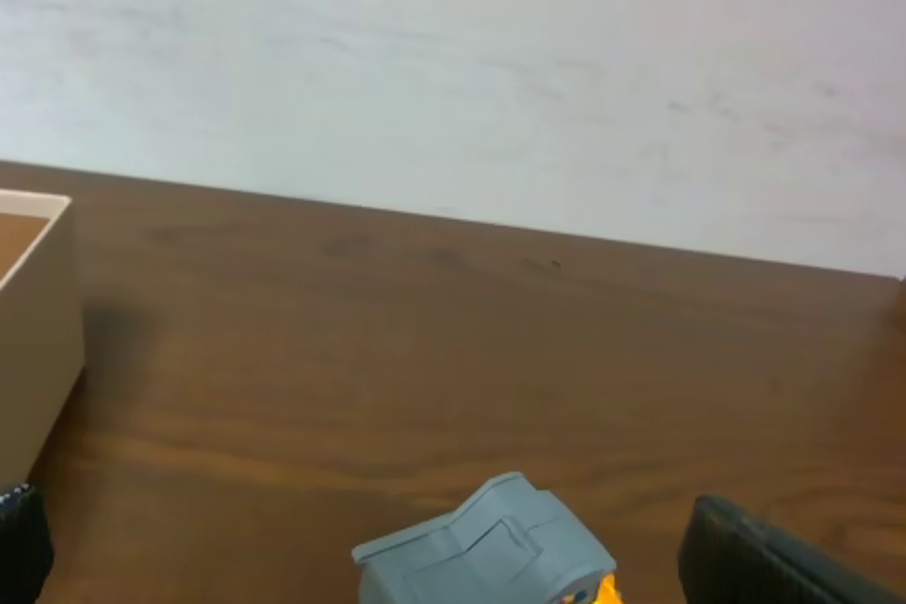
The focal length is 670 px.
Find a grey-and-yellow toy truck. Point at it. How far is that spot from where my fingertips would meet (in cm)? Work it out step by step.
Where the fingertips would meet: at (354, 543), depth ≈ 9.5 cm
Grey-and-yellow toy truck: at (497, 580), depth ≈ 21.4 cm
Ahead = object depth - fingertip depth = 21.4 - 9.5 = 11.9 cm
Right of the fingertips ≈ 4.6 cm
Down from the fingertips ≈ 5.6 cm
Total distance = √(ahead² + right² + down²) = √(11.9² + 4.6² + 5.6²) = 13.9 cm
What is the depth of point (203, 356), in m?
0.402
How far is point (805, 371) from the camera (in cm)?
47.8
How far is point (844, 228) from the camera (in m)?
0.629
